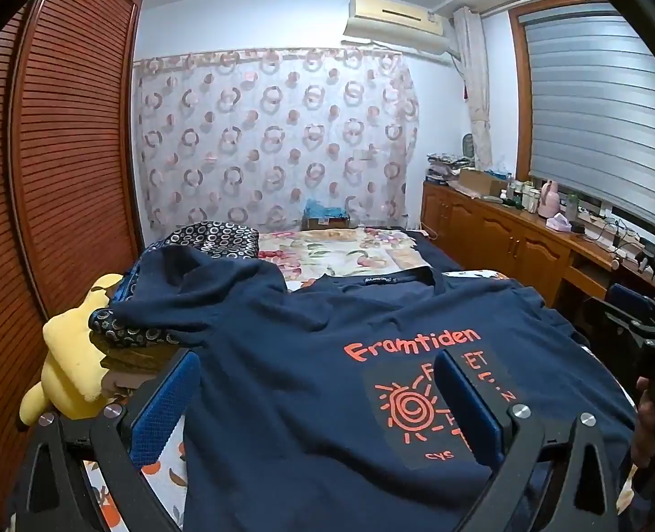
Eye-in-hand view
What's the z-distance of pixel <166, 249> from the camera?
=> 0.31 meters.
How far into the scene is pixel <346, 210>, counting from the camera?
=> 2.18 meters.
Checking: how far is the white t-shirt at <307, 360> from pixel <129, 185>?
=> No white t-shirt in view.
I want to know how far the navy T-shirt at <305, 378> is from the camera.
=> 0.26 meters.
From the camera, how far is the dark patterned pillow?
=> 0.45 meters.
